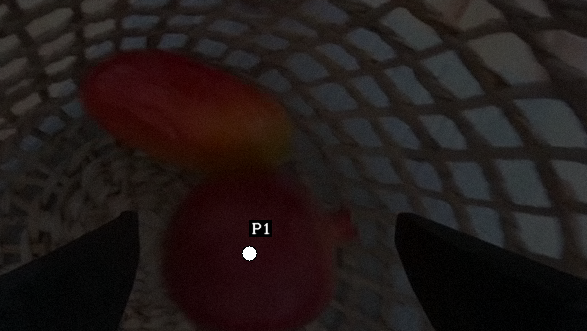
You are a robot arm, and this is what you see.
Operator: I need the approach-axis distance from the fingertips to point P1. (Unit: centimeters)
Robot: Roughly 4 centimeters.
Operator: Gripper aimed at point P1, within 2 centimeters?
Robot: No.
